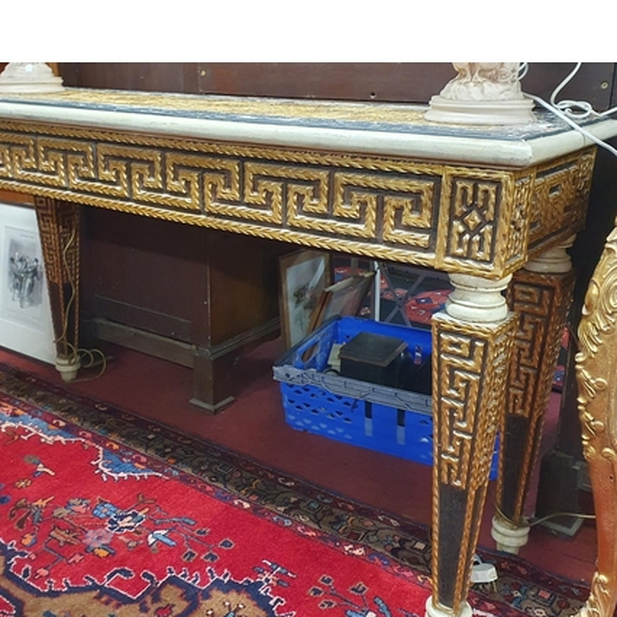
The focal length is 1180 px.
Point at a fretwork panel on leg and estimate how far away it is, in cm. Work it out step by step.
Position in the image: (462, 443)
Opposite edges: (448, 611), (474, 325)
Apparent span = √((474 - 448)² + (611 - 325)²) = 287 px
Real span ≈ 44.8 cm
Depth = focal length × real span / apparent span = 1180 × 44.8 / 287 = 184.2 cm
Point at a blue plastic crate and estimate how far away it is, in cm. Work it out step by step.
Position in the image: (355, 396)
Opposite edges: (283, 355), (494, 471)
Apparent span = √((494 - 283)² + (471 - 355)²) = 241 px
Real span ≈ 52.6 cm
Depth = focal length × real span / apparent span = 1180 × 52.6 / 241 = 257.5 cm
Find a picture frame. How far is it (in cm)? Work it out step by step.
Position in the image: (18, 283)
Opposite edges: (6, 202), (29, 357)
Apparent span = √((29 - 6)² + (357 - 202)²) = 157 px
Real span ≈ 41.5 cm
Depth = focal length × real span / apparent span = 1180 × 41.5 / 157 = 311.9 cm
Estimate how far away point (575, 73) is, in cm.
197.2
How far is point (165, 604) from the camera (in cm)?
206.8
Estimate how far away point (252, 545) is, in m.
2.224
